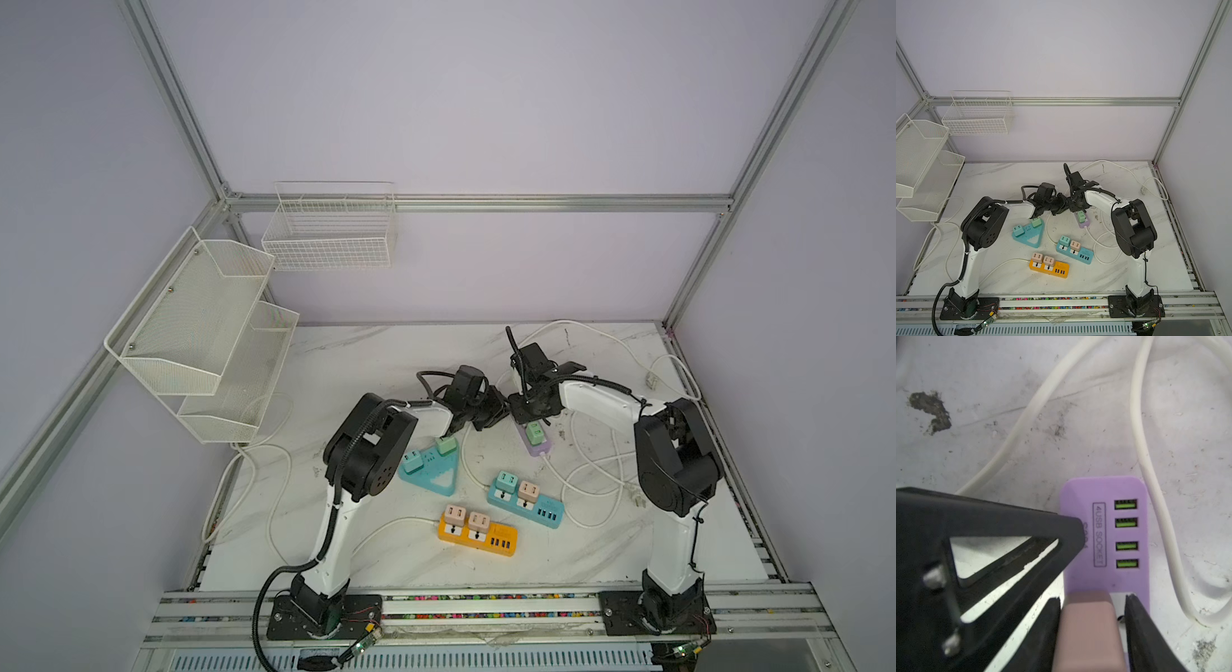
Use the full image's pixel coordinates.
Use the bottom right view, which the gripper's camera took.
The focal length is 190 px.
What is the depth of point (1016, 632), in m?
0.14
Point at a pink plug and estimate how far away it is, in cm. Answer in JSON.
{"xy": [1088, 626], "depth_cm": 7.1}
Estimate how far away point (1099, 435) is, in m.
0.13
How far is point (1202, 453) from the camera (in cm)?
13.2
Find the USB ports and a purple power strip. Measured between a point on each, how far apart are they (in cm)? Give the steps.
USB ports: pixel (1126, 522), depth ≈ 9.9 cm
Purple power strip: pixel (1079, 498), depth ≈ 10.1 cm
Gap in the image plane ≈ 2.8 cm
Depth gap = 10.1 - 9.9 = 0.2 cm
Total distance = √(gap in the image plane² + depth gap²) = √(2.8² + 0.2²) = 2.8 cm
